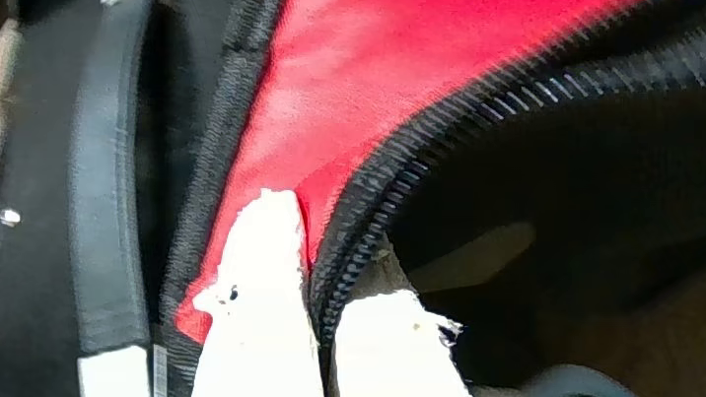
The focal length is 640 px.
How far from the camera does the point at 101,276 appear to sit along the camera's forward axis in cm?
19.5

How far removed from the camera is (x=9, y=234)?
0.790 feet

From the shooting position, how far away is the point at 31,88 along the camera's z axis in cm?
27.0

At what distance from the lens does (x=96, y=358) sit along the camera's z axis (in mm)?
191

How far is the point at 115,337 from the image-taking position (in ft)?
0.619

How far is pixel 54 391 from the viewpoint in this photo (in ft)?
0.654
